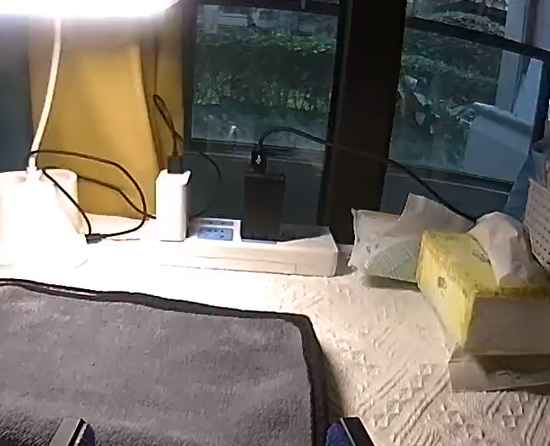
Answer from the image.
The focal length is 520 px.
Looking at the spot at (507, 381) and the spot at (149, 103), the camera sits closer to the spot at (507, 381).
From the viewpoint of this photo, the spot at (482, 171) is 99.2 inches away.
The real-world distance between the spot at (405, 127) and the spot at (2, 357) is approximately 105.5 inches.
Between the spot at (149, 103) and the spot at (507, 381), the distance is 15.7 inches.
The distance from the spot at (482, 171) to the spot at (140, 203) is 92.0 inches.
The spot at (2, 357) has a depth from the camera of 11.7 inches.
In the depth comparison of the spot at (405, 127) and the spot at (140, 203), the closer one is the spot at (140, 203).
